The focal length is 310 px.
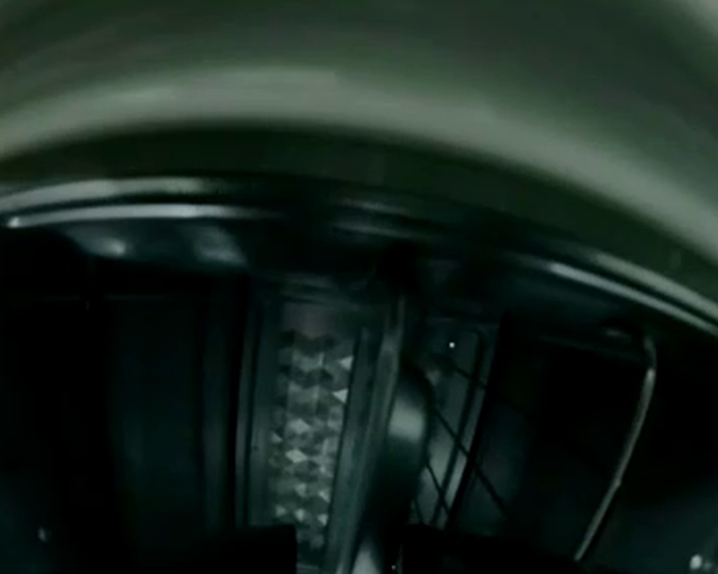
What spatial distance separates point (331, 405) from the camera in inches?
9.42

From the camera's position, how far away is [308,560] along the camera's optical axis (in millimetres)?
225

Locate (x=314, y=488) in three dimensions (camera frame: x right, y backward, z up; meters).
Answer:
(-0.041, -0.243, -0.183)

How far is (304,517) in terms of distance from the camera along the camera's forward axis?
0.239m

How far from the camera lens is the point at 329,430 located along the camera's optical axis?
0.244 meters

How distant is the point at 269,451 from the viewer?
9.52 inches

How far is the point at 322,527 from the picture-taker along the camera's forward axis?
23.7 cm

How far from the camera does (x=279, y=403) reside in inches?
9.58

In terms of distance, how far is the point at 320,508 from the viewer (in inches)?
9.50

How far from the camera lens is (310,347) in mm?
236

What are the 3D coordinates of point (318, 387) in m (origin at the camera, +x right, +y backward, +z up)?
(-0.033, -0.239, -0.080)
